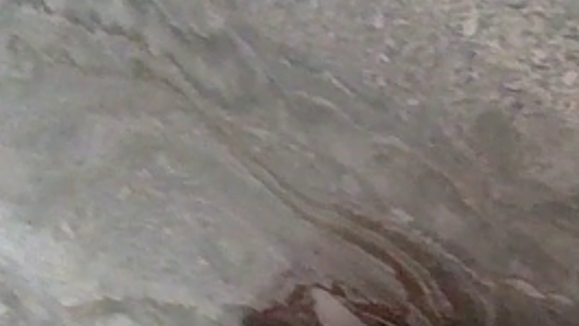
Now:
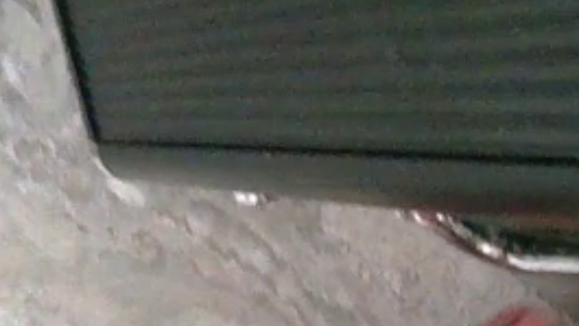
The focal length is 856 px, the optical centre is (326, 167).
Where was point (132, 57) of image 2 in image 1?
out of view
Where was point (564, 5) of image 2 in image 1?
out of view
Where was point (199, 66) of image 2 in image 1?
out of view
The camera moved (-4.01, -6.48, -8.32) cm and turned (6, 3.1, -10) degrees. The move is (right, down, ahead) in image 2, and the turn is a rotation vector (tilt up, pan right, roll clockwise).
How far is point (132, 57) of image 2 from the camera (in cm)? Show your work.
In image 1: out of view, so can't triangulate
Depth by eye ~ 21.9 cm
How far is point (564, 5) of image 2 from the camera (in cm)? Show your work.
In image 1: out of view, so can't triangulate
Depth by eye ~ 12.3 cm
